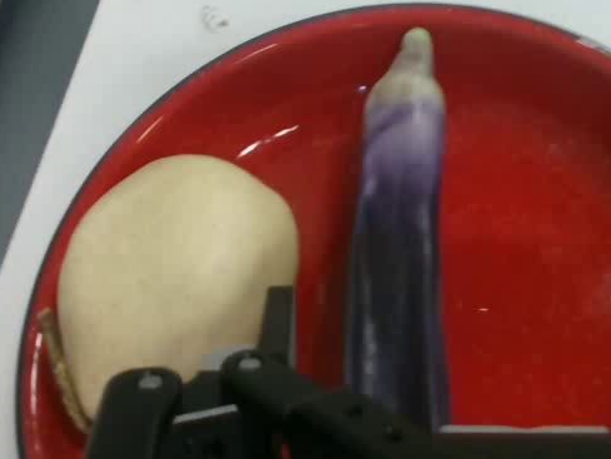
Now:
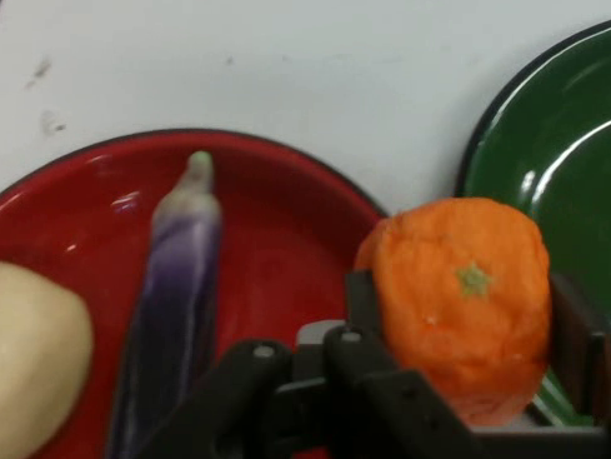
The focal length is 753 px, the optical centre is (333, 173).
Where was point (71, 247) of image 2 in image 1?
[247, 151]
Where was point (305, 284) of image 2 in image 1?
[547, 188]
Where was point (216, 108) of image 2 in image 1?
out of view
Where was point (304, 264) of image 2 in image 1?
[543, 165]
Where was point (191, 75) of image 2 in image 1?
out of view
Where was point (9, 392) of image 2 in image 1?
[227, 300]
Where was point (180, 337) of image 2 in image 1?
[417, 242]
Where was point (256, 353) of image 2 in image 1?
on the gripper
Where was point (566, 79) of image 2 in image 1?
out of view
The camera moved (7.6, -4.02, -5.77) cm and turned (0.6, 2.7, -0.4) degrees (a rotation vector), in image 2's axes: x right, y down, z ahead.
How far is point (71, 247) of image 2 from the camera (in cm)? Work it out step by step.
Same point in image 1: (247, 151)
Lens distortion: small
Corrected for the turn = (247, 151) rotated by (-0.6, -2.7, 0.4) degrees = (211, 158)
Parallax in x = 211 − 71 = 140 px
Pixels from centre = 211 − 333 = -122 px
Depth = (focal length × move right − pixels from centre × move ahead) ÷ parallax = (753 × 7.6 − (-122) × (-5.77)) ÷ 140 = (5722.8 − 703.94) ÷ 140 = 5018.86 ÷ 140 = 35.8 cm
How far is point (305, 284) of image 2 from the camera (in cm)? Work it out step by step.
Same point in image 1: (547, 188)
Lens distortion: small
Corrected for the turn = (547, 188) rotated by (-0.6, -2.7, 0.4) degrees = (509, 197)
Parallax in x = 509 − 305 = 204 px
Pixels from centre = 509 − 333 = 176 px
Depth = (focal length × move right − pixels from centre × move ahead) ÷ parallax = (753 × 7.6 − 176 × (-5.77)) ÷ 204 = (5722.8 − (-1015.52)) ÷ 204 = 6738.32 ÷ 204 = 33.0 cm
